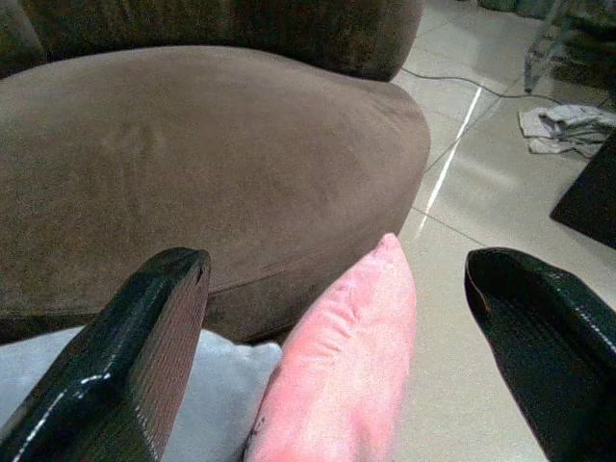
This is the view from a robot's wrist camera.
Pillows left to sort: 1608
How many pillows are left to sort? 1608 pillows
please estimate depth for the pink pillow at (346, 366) Maybe 32.1 cm.
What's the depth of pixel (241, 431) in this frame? Pixel (241, 431) sits about 29.0 cm away.
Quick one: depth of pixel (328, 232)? The depth is 42.5 cm.
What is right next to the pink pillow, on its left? A pale grey or white pillow is next to it on the left.
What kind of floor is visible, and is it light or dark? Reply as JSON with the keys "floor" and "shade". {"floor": "tile", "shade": "light"}
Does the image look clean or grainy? Grainy
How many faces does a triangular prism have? Five
